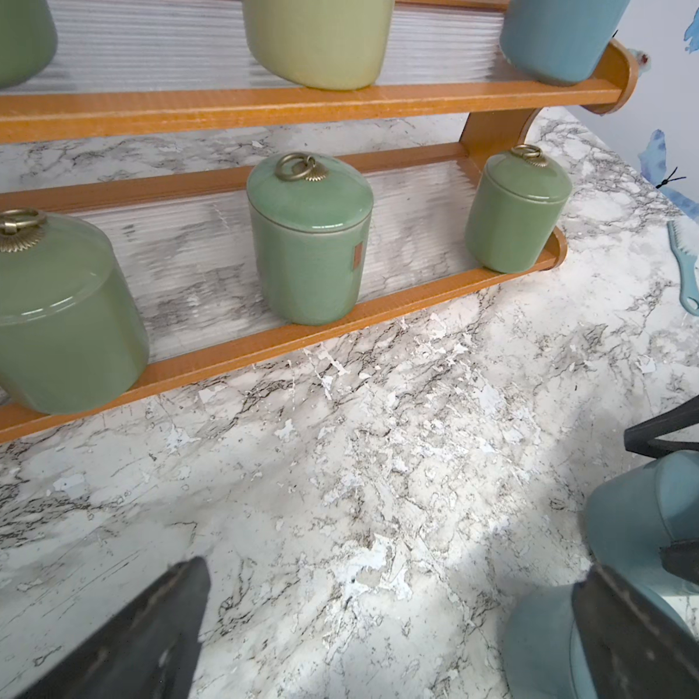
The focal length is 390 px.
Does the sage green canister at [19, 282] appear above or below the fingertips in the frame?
In the frame, the sage green canister at [19, 282] is above the fingertips.
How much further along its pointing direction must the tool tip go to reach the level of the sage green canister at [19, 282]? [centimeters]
Only counting the approach direction, the sage green canister at [19, 282] is forward of the fingertip plane by 11 centimeters.
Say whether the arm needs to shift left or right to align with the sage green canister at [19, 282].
Measured against the claw, the sage green canister at [19, 282] lies left.
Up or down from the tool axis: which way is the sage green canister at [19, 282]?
To aim directly at the sage green canister at [19, 282], the end effector must shift, in its own frame, up.
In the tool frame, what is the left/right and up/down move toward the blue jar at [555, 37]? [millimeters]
The sideways and vertical offset from the gripper's axis to the blue jar at [555, 37] is 109 millimeters right and 146 millimeters up.
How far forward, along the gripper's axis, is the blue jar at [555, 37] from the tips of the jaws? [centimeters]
The along-axis distance from the fingertips to the blue jar at [555, 37] works out to 25 centimeters.
